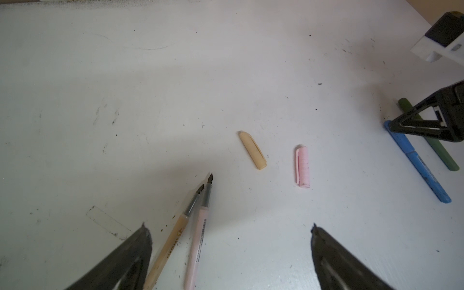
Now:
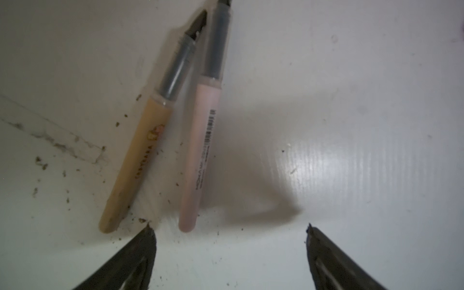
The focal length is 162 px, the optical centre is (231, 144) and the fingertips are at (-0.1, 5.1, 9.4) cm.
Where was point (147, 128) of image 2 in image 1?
[177, 229]
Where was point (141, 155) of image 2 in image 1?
[172, 243]
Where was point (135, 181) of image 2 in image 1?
[166, 260]
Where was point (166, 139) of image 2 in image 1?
[183, 236]
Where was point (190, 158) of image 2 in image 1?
[194, 244]
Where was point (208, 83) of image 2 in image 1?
[204, 208]
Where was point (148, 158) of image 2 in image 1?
[175, 245]
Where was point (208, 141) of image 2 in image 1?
[203, 234]
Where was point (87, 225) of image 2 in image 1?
out of view
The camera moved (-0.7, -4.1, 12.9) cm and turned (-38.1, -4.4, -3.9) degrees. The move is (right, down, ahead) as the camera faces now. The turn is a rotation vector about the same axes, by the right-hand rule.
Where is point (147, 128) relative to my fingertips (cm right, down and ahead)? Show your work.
Same point in image 1: (177, 229)
Lens distortion: small
Without the rotation = (177, 229) rotated by (38.1, 4.4, 3.9) degrees = (194, 111)
Parallax in x = 194 - 147 = 47 px
Pixels from centre = 194 - 231 = -37 px
Depth = (focal length × move right - pixels from centre × move ahead) / parallax = (162 × (-0.7) - (-37) × 12.9) / 47 = (-113.4 - (-477.3)) / 47 = 363.9 / 47 = 7.7 cm
Right of the camera = (x - centre x) × depth / focal length = (147 - 231) × 7.7 / 162 = -4.0 cm
Down from the camera = (y - centre y) × depth / focal length = (128 - 144) × 7.7 / 162 = -0.8 cm
From the fingertips = (right, down, depth) - fingertips = (-4.0, -0.8, 7.7) - (-0.1, 5.1, 9.4) = (-3.9, -5.9, -1.7) cm
Between the fingers? no
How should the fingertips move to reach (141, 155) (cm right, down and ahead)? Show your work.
Same point in image 1: (172, 243)
Lens distortion: small
Without the rotation = (172, 243) rotated by (38.1, 4.4, 3.9) degrees = (191, 121)
Parallax in x = 191 - 141 = 50 px
Pixels from centre = 191 - 231 = -40 px
Depth = (focal length × move right - pixels from centre × move ahead) / parallax = (162 × (-0.7) - (-40) × 12.9) / 50 = (-113.4 - (-516)) / 50 = 402.6 / 50 = 8.1 cm
Right of the camera = (x - centre x) × depth / focal length = (141 - 231) × 8.1 / 162 = -4.5 cm
Down from the camera = (y - centre y) × depth / focal length = (155 - 144) × 8.1 / 162 = 0.5 cm
From the fingertips = (right, down, depth) - fingertips = (-4.5, 0.5, 8.1) - (-0.1, 5.1, 9.4) = (-4.4, -4.6, -1.3) cm
Between the fingers? no
